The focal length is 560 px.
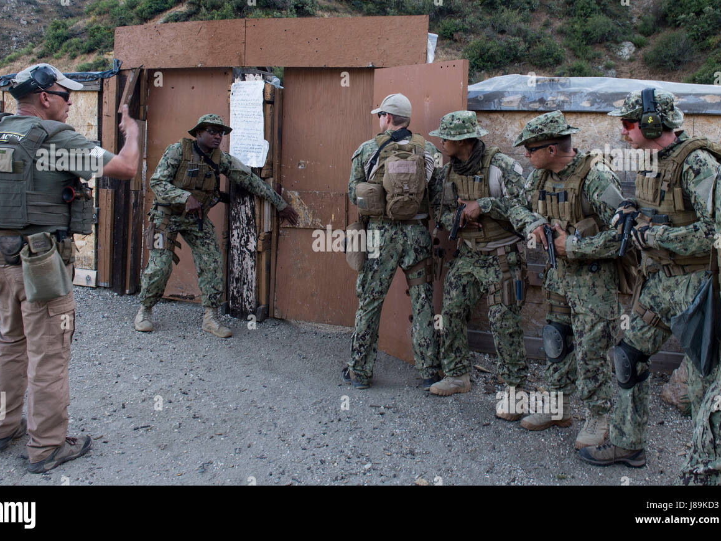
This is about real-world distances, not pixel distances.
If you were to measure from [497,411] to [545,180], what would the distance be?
5.53 ft

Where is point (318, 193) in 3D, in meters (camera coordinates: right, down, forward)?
(-0.45, -0.84, 6.09)

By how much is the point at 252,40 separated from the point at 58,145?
3363 mm

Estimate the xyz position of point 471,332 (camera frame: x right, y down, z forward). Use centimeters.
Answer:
(104, 58, 531)

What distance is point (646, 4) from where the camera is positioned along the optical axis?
32723 millimetres

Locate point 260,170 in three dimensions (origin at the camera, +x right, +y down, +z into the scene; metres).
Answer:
(-1.08, -1.08, 6.05)

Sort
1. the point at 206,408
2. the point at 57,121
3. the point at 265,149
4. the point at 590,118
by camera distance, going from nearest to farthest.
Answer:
the point at 57,121 → the point at 206,408 → the point at 590,118 → the point at 265,149

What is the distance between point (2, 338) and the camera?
3.42m

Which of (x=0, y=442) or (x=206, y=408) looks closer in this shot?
(x=0, y=442)

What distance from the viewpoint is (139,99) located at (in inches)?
261

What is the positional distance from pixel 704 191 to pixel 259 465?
2.82 metres

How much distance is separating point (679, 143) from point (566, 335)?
1.36 metres

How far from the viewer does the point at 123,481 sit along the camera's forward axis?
318 centimetres

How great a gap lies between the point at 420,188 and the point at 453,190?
251 mm

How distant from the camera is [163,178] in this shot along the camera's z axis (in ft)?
18.5

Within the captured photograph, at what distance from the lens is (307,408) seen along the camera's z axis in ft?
13.9

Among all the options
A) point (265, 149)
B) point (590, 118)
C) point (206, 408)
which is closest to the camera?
point (206, 408)

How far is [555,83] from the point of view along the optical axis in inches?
197

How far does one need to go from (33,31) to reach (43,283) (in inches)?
1746

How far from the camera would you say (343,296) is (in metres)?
6.08

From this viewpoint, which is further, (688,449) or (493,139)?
(493,139)

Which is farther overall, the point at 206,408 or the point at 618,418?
the point at 206,408
